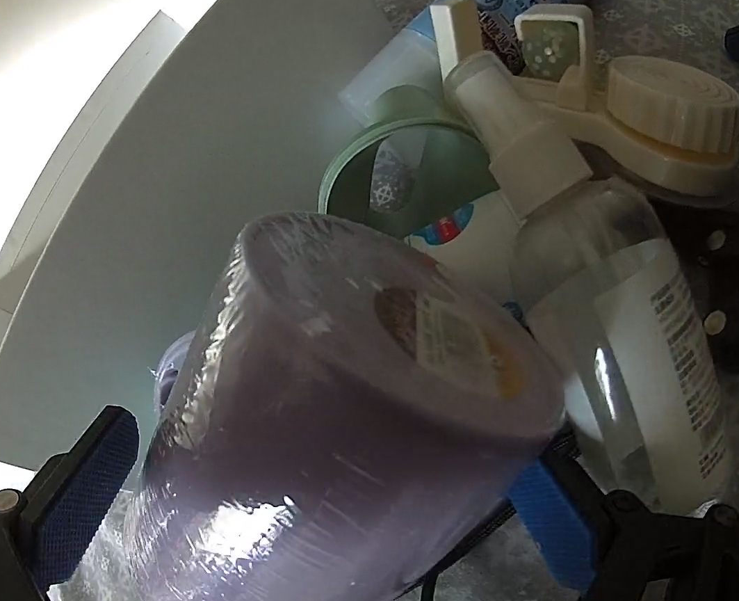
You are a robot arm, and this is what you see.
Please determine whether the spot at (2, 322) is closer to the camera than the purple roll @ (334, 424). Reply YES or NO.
NO.
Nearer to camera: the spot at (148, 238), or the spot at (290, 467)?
spot at (290, 467)
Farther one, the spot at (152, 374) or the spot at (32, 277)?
spot at (152, 374)
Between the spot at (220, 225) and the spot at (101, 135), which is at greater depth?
spot at (101, 135)
